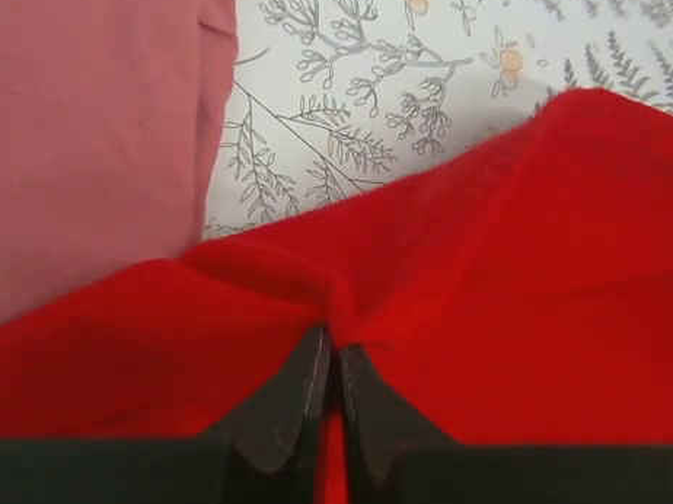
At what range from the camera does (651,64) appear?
1.042 ft

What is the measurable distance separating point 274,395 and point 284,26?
0.187m

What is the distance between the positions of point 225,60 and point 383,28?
0.079 m

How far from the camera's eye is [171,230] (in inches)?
7.71

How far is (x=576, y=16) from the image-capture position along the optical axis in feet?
0.990

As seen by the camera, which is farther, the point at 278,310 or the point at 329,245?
the point at 329,245

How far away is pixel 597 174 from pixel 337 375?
0.203 metres

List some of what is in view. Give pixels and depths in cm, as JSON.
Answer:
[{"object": "salmon tee", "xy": [29, 111], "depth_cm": 18.2}]

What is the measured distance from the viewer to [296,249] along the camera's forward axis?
215 mm

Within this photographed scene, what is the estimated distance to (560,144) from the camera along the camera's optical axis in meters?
0.262

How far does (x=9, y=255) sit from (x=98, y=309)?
3.3 cm

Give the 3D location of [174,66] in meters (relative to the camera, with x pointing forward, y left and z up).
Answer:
(0.199, 0.056, 0.064)

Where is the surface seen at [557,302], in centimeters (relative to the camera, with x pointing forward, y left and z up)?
(27.0, -10.5, -2.4)

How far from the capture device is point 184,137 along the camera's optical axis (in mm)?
199

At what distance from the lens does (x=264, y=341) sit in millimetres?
182

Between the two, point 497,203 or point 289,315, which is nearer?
point 289,315

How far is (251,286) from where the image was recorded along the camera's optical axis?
0.636 feet

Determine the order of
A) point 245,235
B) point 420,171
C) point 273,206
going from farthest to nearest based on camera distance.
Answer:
point 420,171 > point 273,206 > point 245,235
